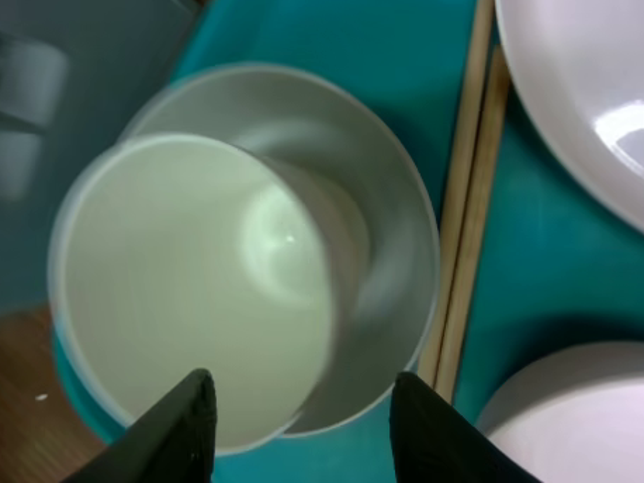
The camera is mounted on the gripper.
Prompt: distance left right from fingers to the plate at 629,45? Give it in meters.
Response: Right 0.109 meters

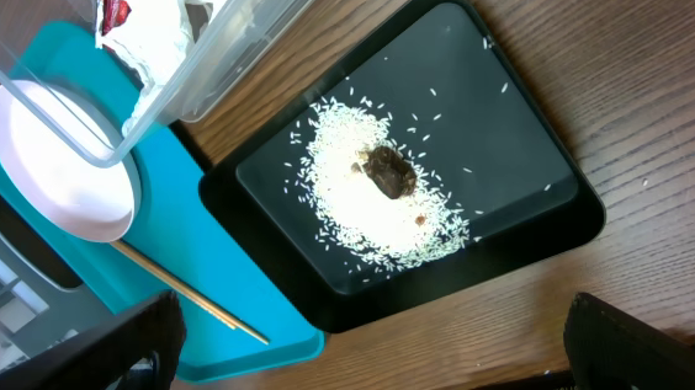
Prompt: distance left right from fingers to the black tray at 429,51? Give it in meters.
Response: Right 0.037 meters

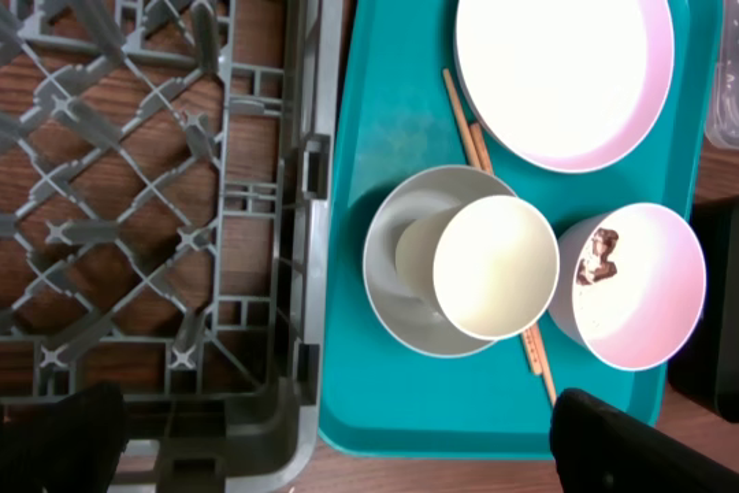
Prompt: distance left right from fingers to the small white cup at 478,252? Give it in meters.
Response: Right 0.073 meters

